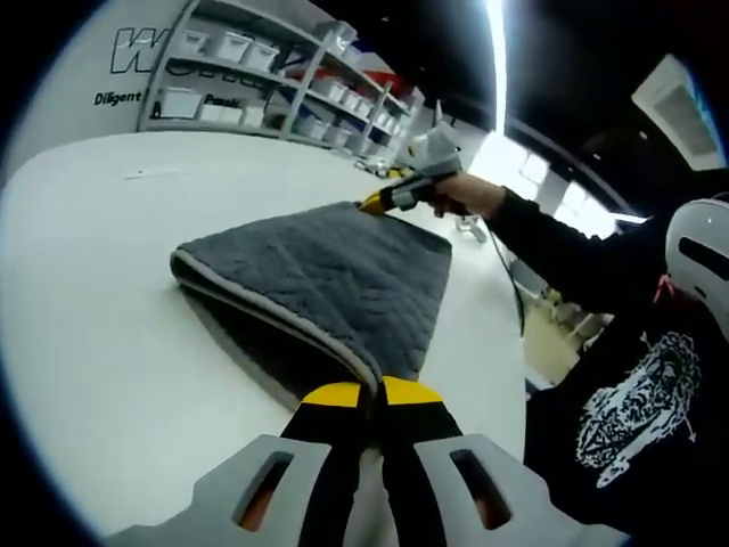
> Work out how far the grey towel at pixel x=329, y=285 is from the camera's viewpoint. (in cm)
Close to 16.1 centimeters.
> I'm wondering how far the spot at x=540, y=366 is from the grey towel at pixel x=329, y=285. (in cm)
Close to 283.1 centimeters.
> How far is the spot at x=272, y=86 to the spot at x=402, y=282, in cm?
Close to 302.6 centimeters.
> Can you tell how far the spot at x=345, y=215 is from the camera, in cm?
Maybe 29.8 centimeters.
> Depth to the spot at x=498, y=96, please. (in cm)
Depth: 260.1 centimeters.
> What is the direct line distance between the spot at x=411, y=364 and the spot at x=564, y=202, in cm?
roughly 609.5 centimeters
